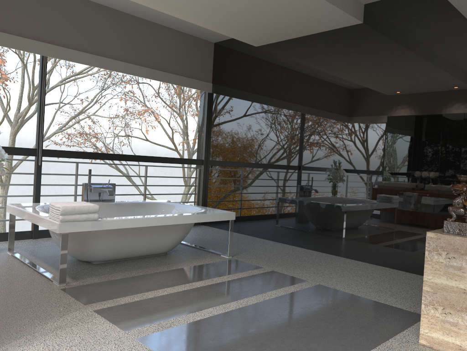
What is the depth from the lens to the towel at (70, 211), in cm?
335.8
